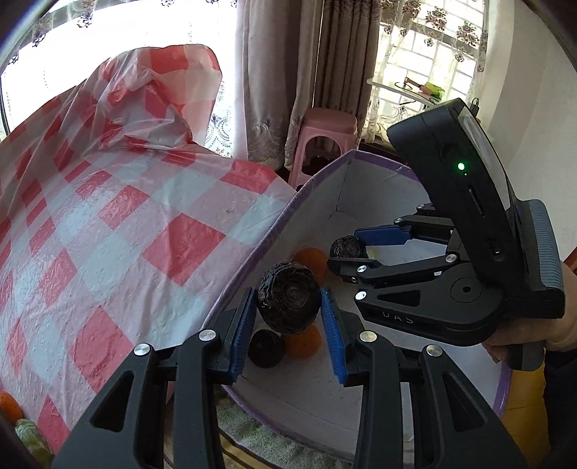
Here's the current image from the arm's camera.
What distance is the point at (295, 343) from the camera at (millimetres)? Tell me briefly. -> The point at (295, 343) appears at a camera distance of 197 mm.
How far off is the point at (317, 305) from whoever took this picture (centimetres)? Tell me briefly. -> The point at (317, 305) appears at a camera distance of 12.0 cm.
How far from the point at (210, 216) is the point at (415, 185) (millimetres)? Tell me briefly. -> The point at (415, 185) and the point at (210, 216) sit about 271 mm from each other.
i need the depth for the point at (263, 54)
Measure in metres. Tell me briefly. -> The camera is separated from the point at (263, 54) by 0.660 m.
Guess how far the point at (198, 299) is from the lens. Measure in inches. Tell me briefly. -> In this image, the depth of the point at (198, 299) is roughly 5.4 in.
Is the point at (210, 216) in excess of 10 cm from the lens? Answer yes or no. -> yes
